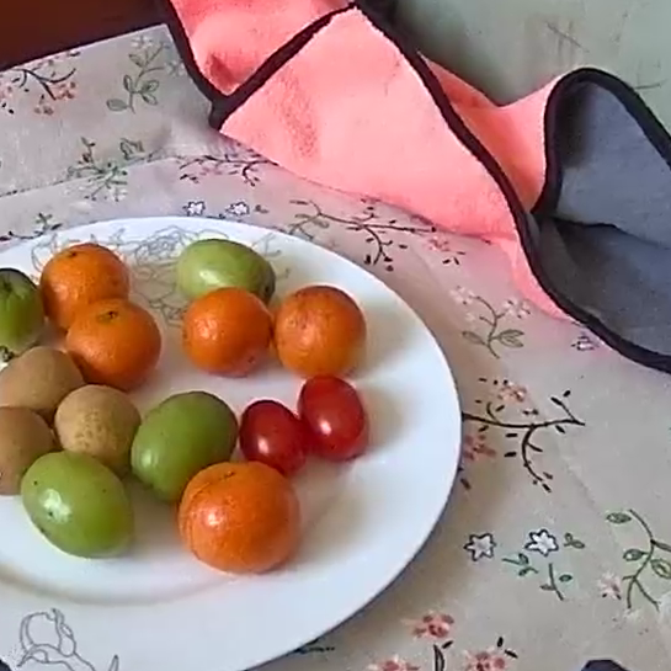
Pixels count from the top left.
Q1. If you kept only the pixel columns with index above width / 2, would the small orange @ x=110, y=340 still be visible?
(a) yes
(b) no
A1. (b) no

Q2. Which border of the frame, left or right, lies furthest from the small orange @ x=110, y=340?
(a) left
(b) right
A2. (b) right

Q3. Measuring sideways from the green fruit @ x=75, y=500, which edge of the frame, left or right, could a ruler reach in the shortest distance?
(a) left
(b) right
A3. (a) left

